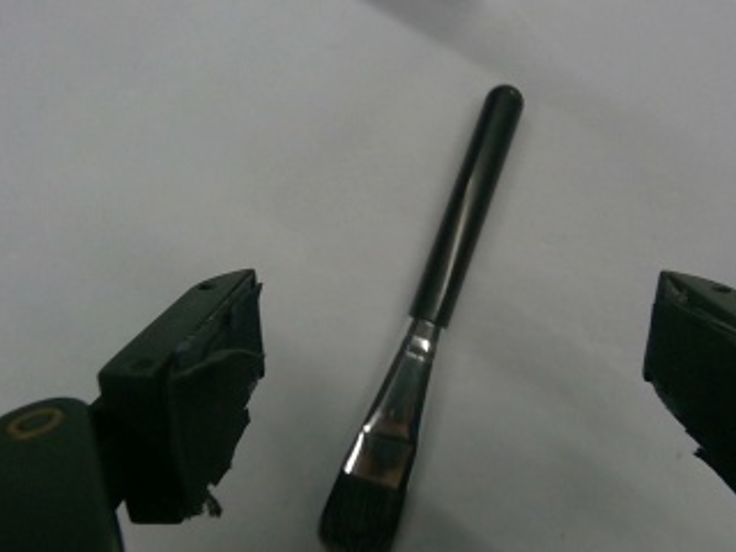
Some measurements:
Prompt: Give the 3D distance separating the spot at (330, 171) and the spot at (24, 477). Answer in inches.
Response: 4.6 in

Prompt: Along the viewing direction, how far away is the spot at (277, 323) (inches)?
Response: 6.0 in

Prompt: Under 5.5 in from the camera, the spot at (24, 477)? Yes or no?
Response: yes

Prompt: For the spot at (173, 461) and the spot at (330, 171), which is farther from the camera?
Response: the spot at (330, 171)

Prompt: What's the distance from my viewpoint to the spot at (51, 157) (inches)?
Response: 6.7 in

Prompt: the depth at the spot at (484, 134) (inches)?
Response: 5.8 in

